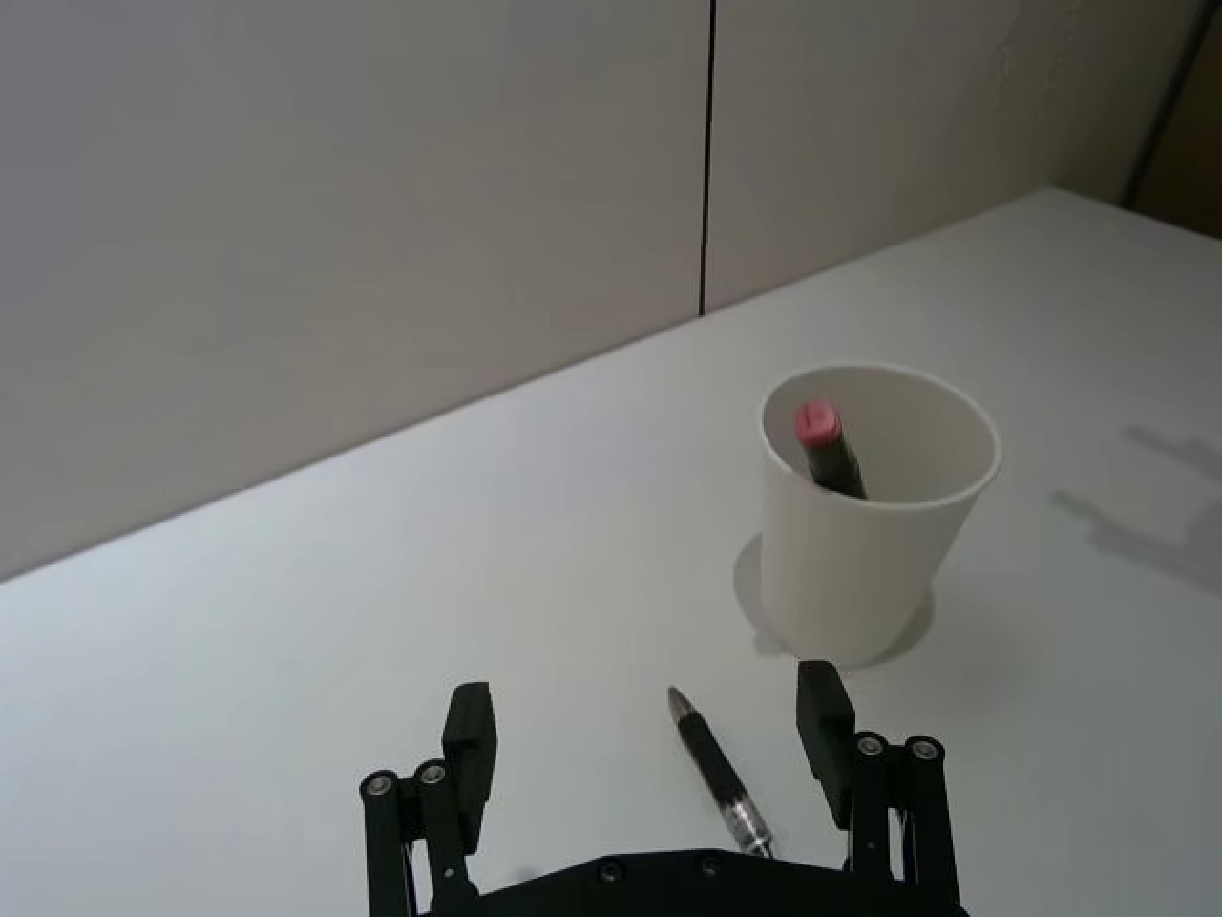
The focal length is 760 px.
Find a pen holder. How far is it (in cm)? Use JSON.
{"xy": [850, 564], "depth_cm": 26.8}
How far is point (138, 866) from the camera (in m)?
0.265
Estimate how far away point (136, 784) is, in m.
0.288
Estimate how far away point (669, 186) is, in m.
0.485
